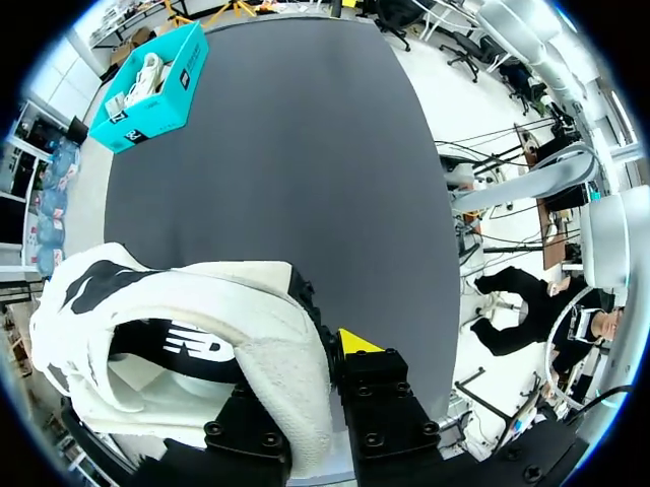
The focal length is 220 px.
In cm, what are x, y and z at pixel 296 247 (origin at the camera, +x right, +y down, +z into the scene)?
(-5.6, -0.4, 44.7)

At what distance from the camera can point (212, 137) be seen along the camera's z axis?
1.406 feet

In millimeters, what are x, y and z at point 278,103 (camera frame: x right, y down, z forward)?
(-114, -375, 455)

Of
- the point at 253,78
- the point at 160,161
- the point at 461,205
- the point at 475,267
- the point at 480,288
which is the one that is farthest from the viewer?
the point at 480,288

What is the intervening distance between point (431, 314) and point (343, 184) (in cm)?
39.2

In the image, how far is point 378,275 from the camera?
0.470 meters

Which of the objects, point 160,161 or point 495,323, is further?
point 495,323

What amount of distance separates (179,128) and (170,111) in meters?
0.084

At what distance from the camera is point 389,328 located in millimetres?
469

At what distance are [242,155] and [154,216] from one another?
264 mm

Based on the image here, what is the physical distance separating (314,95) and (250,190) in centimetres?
31.6

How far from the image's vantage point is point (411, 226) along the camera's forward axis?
48.7cm

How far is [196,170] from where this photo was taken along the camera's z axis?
1.379ft

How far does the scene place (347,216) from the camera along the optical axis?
46.5cm

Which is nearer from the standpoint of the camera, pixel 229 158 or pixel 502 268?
pixel 229 158

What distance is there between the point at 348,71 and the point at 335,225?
502 mm

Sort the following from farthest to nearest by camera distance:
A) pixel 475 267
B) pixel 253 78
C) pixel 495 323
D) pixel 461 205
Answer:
pixel 495 323 > pixel 475 267 > pixel 461 205 > pixel 253 78

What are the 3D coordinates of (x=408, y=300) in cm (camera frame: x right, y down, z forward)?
(20.7, 12.5, 47.9)

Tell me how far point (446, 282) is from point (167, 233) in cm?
70.7

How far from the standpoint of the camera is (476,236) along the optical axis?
38.44 inches

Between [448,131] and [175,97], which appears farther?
[448,131]

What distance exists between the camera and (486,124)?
1.547 metres

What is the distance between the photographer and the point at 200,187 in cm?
42.1
